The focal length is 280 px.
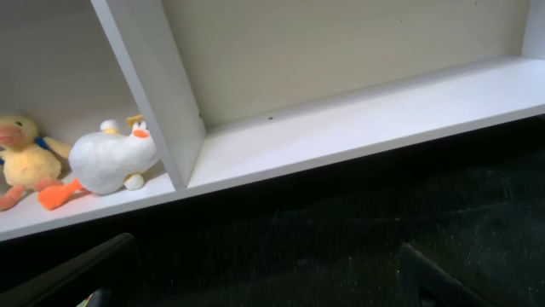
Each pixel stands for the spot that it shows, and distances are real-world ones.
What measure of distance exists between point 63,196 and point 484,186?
0.526 metres

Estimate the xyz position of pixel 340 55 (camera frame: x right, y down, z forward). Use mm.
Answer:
(115, -167, 461)

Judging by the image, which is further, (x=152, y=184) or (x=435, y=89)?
(x=435, y=89)

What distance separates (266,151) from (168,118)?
0.404 feet

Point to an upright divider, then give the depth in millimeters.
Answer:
[149,85], 281 millimeters

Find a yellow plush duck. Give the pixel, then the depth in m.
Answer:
[25,158], 0.391 m

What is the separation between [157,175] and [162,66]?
137 mm

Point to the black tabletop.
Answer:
[281,239]

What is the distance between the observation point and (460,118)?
1.040 feet

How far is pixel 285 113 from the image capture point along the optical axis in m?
0.463

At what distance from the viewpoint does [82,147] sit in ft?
1.062

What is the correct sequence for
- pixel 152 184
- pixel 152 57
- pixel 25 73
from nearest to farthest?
pixel 152 57, pixel 152 184, pixel 25 73

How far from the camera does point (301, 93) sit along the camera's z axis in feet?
1.591

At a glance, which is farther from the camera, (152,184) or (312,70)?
(312,70)

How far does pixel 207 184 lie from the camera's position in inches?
12.46

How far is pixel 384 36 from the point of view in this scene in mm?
455

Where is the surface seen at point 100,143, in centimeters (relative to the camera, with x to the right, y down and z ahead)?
(-20.0, -1.5, 32.4)

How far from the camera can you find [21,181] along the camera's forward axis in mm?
390

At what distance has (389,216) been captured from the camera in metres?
0.334

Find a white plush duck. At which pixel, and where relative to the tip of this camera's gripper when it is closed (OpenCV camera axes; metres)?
(106, 158), offset (-0.190, -0.028, 0.221)

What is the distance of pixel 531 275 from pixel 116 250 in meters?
0.318
